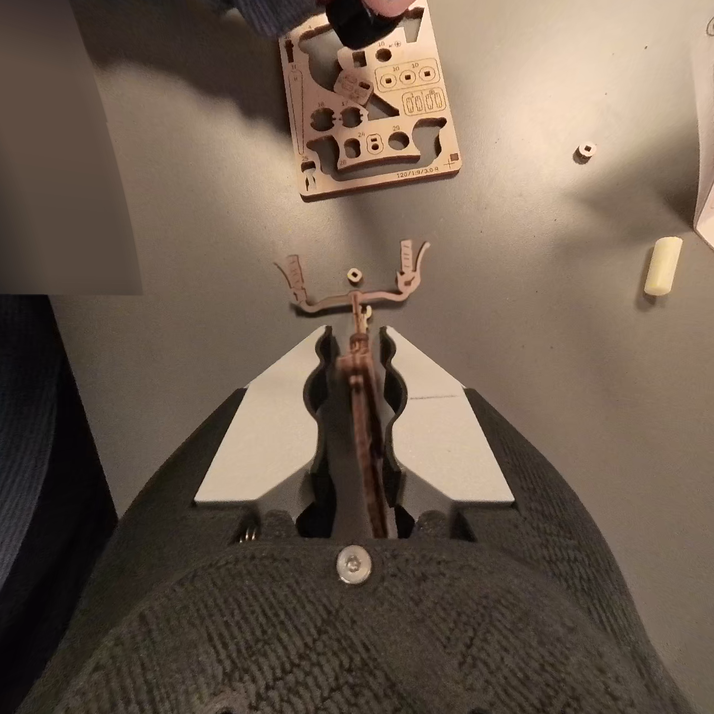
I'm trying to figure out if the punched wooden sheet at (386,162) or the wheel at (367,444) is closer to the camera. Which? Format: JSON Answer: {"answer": "wheel"}
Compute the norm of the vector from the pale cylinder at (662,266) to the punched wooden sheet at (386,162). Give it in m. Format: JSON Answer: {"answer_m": 0.150}
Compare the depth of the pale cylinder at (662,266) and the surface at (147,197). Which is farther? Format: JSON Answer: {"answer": "surface at (147,197)"}
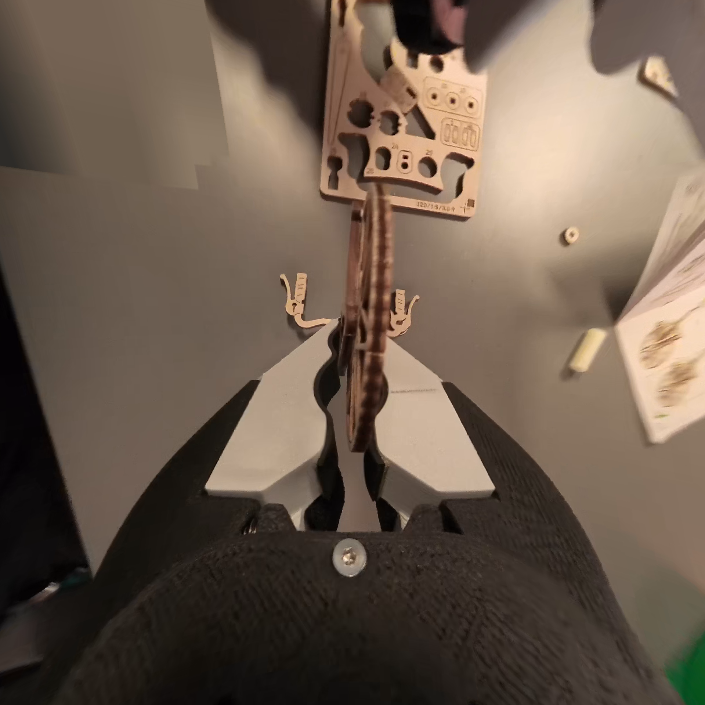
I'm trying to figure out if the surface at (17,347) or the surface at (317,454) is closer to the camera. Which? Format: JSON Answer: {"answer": "surface at (317,454)"}
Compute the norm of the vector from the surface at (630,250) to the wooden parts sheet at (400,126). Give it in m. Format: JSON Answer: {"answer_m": 0.171}
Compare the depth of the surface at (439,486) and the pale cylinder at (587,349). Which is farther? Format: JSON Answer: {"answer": "pale cylinder at (587,349)"}
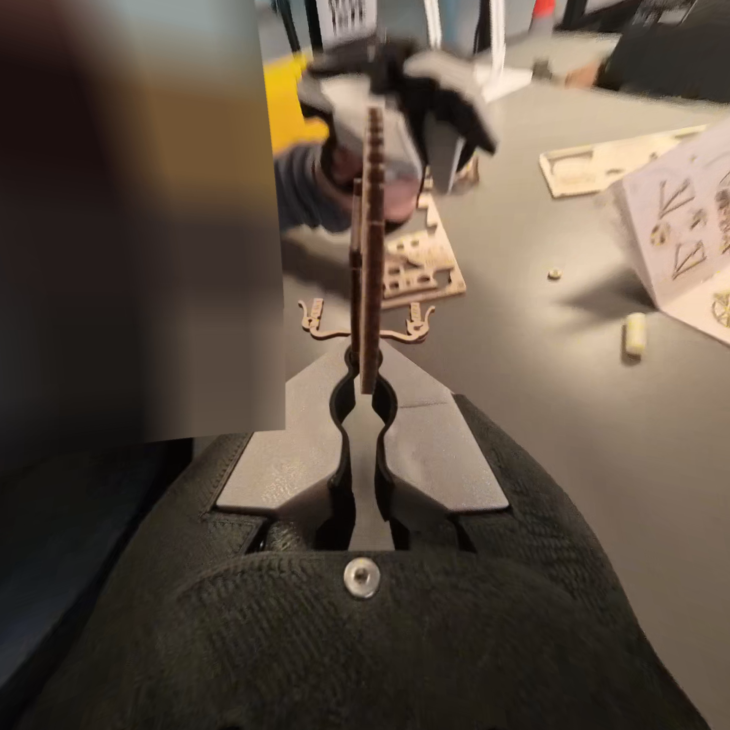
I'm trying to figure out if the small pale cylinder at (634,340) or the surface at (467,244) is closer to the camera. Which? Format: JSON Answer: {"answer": "small pale cylinder at (634,340)"}
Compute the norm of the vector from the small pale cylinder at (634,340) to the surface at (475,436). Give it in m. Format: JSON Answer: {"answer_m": 0.172}
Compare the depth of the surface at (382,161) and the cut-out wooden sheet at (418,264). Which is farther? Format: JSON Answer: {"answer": "cut-out wooden sheet at (418,264)"}
